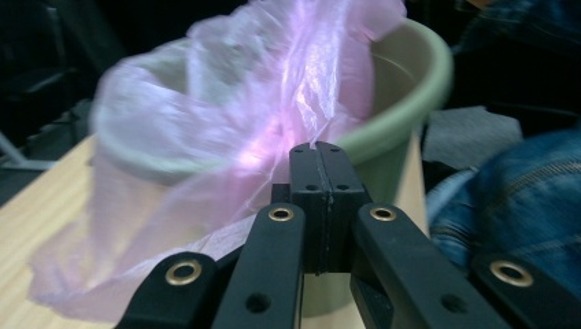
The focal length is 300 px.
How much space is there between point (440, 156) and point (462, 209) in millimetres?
985

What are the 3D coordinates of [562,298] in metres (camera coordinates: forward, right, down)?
(0.051, 0.046, 0.023)

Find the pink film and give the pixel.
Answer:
(240, 103)

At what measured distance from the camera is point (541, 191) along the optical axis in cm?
22.0

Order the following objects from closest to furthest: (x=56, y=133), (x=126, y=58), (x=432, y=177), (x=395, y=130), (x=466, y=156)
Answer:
(x=395, y=130) < (x=432, y=177) < (x=466, y=156) < (x=126, y=58) < (x=56, y=133)

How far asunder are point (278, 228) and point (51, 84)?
2114mm

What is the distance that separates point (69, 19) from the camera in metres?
1.289

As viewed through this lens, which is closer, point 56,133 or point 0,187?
point 0,187

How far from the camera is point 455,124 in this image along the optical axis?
1.368 m

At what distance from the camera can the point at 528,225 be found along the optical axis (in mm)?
222

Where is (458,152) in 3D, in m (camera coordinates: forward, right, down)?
(1.228, 0.696, -0.050)

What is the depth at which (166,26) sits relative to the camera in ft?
4.306

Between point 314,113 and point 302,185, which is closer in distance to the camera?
point 302,185

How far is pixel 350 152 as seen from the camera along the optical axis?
0.421 feet

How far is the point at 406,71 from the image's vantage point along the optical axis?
210 mm

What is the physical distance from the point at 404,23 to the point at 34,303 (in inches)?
17.26

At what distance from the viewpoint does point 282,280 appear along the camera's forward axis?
5.5 centimetres

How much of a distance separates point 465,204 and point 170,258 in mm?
363
